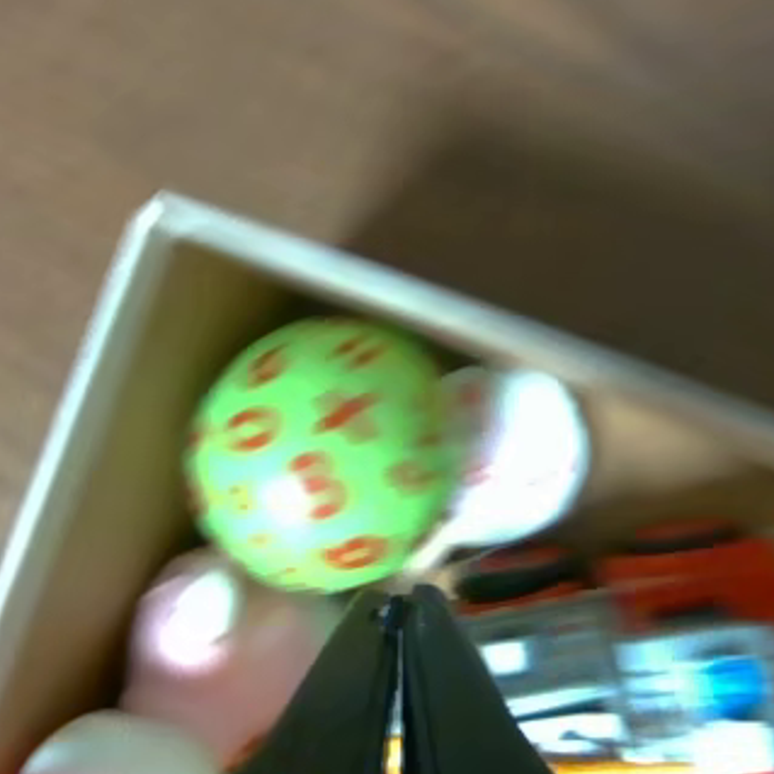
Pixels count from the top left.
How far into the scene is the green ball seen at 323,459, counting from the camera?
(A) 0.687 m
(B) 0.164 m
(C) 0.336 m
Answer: (B)
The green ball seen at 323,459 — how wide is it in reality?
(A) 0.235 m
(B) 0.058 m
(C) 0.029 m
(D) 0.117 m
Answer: (B)
